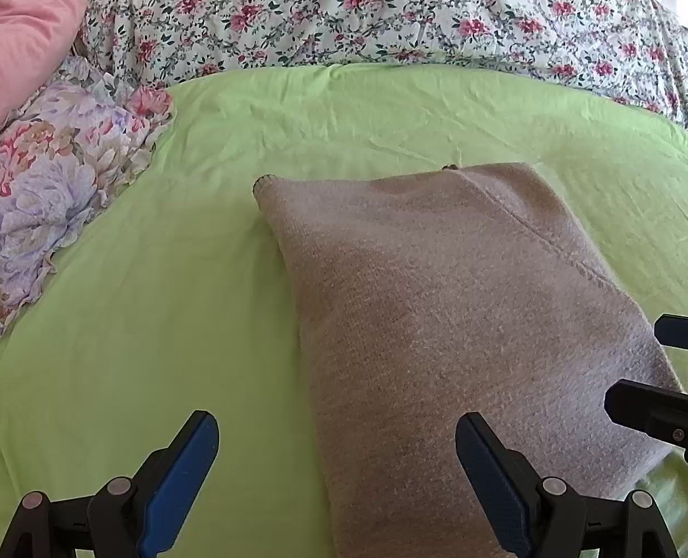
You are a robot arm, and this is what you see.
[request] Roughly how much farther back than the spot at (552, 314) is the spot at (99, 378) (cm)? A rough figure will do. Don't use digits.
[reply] Four centimetres.
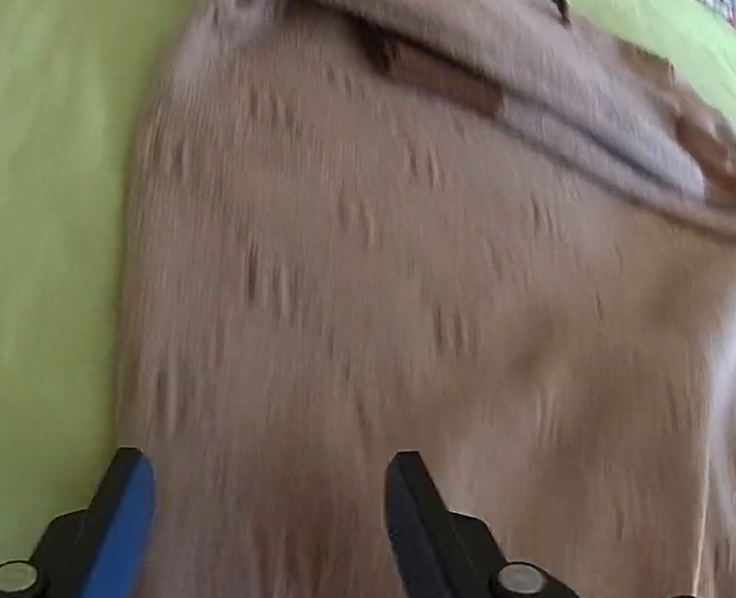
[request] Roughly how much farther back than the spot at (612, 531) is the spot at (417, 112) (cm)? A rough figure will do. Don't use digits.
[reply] Seven centimetres.
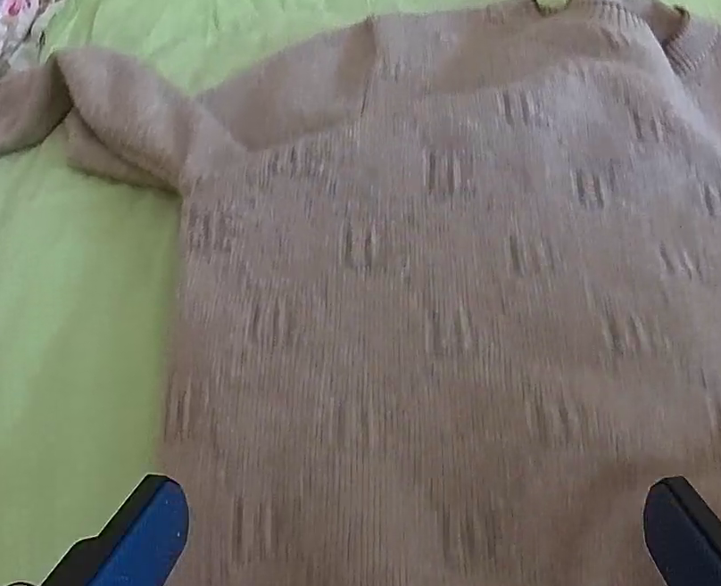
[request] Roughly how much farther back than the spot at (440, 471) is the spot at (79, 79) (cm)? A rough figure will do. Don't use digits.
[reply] Twelve centimetres.
